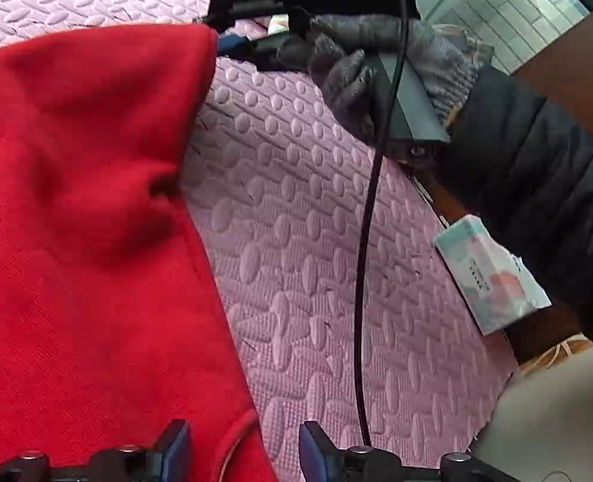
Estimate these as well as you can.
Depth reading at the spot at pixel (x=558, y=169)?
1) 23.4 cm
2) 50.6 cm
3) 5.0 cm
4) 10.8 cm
1

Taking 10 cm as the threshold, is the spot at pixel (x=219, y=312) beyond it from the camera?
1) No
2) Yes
2

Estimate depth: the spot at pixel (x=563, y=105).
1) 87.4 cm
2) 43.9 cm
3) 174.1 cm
2

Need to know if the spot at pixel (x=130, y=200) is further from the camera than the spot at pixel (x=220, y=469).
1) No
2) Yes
2

